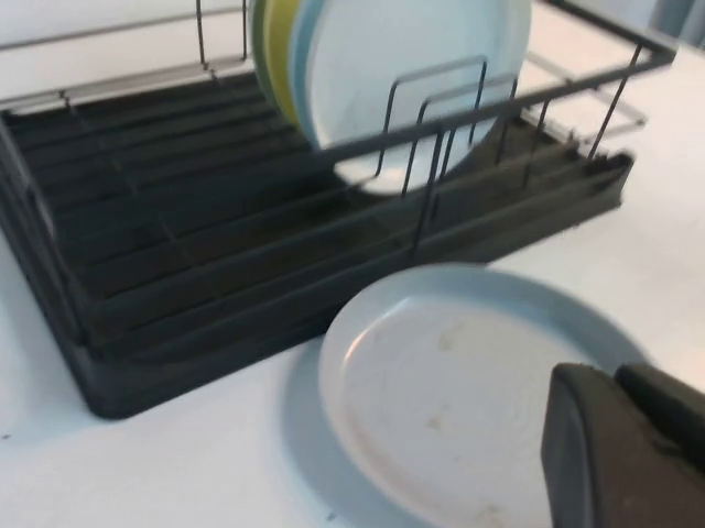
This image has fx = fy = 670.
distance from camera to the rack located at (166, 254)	16.9 in
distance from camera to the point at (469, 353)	15.6 in
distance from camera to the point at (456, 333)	16.0 in
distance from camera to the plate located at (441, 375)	15.1 in
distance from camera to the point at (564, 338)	16.2 in
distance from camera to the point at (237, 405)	14.1 in
